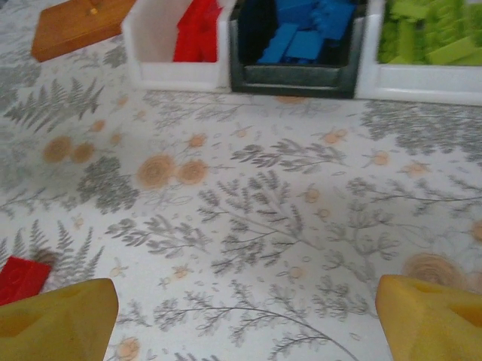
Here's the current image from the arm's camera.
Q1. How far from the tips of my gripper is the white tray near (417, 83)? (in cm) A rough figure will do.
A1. 24 centimetres.

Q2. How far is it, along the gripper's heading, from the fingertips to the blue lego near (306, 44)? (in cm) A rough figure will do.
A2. 26 centimetres.

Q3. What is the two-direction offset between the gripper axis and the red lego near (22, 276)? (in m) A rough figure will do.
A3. Left 0.20 metres; down 0.11 metres.

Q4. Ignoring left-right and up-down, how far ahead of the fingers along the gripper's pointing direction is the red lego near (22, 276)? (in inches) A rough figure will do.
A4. 5 inches.

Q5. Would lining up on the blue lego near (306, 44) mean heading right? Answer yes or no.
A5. Yes.

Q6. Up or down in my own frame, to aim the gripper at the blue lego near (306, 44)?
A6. Up.

